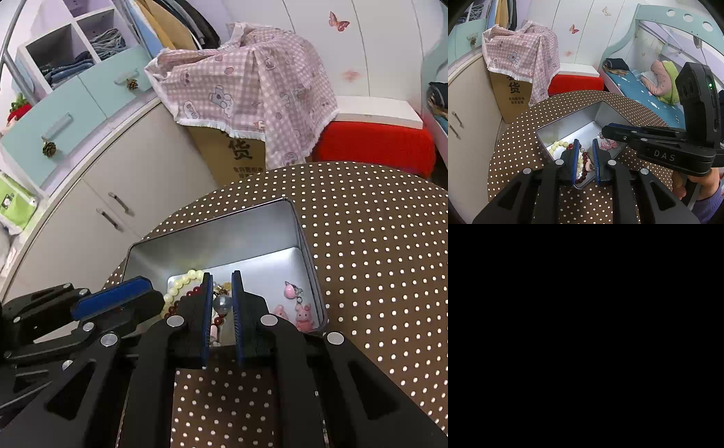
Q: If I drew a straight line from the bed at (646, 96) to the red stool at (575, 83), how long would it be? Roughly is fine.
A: 87cm.
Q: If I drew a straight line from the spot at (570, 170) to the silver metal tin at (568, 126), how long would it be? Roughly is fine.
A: 12cm.
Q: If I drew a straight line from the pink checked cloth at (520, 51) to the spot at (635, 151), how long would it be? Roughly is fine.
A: 75cm.
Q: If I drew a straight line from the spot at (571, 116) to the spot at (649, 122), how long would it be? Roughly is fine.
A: 28cm.
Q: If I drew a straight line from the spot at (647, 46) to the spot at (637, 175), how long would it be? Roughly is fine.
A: 203cm.
